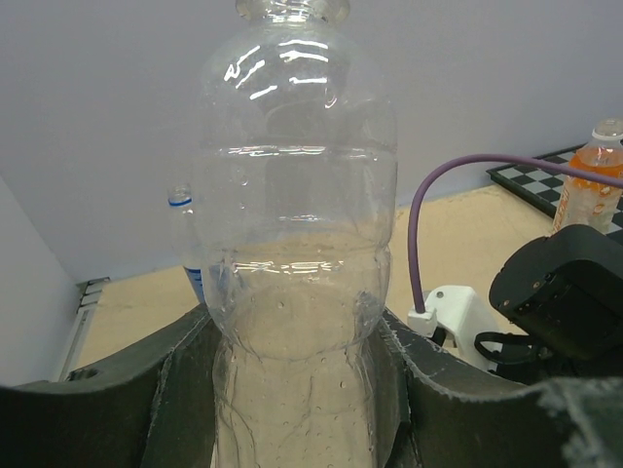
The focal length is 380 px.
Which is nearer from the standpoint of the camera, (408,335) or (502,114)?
(408,335)

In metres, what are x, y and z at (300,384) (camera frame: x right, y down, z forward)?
(-0.005, 0.041, 0.104)

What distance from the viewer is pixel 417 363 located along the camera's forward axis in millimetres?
80

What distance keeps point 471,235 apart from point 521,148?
0.895 ft

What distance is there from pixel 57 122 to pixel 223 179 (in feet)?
2.003

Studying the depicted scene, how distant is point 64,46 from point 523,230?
74.6cm

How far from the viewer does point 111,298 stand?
648 mm

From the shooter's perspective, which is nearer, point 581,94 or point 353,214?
point 353,214

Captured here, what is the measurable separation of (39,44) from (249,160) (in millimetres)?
595

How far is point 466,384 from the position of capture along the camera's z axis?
0.213ft

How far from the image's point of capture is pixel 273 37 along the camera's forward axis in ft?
0.322

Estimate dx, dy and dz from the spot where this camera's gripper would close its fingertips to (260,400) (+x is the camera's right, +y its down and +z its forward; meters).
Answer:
(-0.008, 0.021, -0.043)

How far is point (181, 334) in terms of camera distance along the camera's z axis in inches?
3.81

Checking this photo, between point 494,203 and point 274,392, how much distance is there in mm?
707

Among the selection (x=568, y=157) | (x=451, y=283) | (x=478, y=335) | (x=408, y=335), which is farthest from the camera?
(x=568, y=157)

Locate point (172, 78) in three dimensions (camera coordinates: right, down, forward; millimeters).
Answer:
(-217, -237, 564)

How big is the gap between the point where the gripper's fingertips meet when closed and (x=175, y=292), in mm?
548

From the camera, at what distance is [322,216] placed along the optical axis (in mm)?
99

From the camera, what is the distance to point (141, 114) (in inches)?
22.89

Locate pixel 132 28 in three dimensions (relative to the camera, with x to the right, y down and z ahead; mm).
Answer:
(-256, -288, 519)

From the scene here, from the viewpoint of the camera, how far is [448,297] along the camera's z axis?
29.9cm

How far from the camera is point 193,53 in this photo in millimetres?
552

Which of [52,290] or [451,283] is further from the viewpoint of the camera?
[52,290]

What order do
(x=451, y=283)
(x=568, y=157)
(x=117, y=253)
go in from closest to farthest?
(x=451, y=283) → (x=117, y=253) → (x=568, y=157)

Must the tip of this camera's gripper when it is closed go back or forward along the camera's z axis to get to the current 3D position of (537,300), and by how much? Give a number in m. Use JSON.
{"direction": "forward", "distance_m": 0.059}

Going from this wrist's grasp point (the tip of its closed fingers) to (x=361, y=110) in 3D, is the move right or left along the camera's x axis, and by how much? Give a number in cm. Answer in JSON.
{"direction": "right", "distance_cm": 2.0}

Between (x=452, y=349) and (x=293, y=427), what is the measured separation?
0.213 metres
